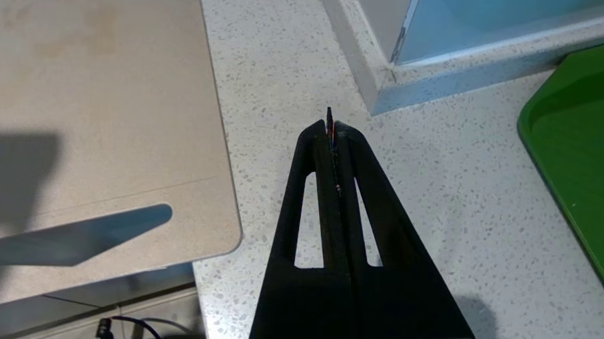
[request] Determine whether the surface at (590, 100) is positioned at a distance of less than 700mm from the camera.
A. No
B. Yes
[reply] B
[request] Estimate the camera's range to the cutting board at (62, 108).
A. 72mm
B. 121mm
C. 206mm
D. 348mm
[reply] D
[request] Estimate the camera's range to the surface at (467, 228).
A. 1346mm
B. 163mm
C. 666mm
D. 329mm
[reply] D
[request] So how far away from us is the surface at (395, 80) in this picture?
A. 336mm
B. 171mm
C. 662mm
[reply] A
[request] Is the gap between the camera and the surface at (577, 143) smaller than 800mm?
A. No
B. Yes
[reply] B
